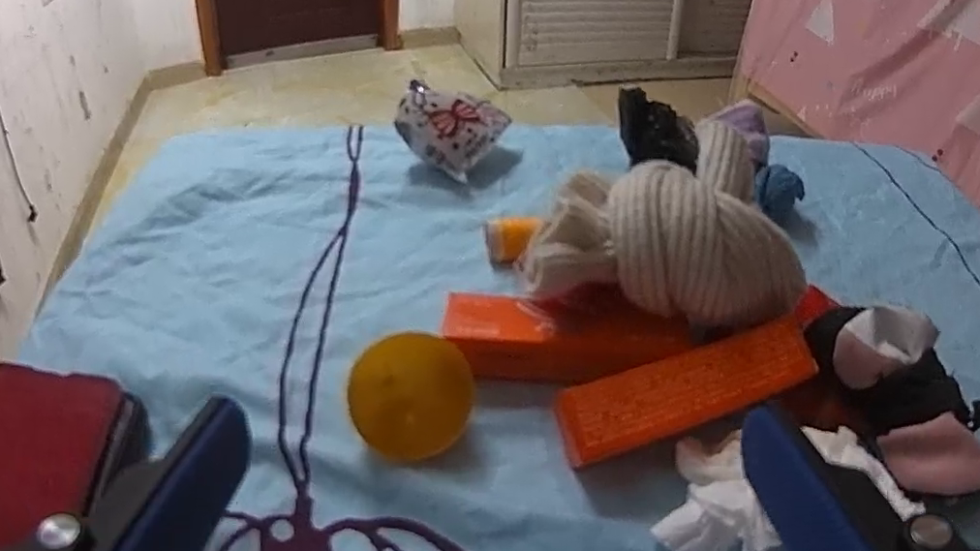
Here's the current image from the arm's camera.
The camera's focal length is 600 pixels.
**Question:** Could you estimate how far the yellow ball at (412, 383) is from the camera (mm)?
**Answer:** Its depth is about 175 mm.

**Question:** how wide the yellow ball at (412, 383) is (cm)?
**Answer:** 4.0 cm or so.

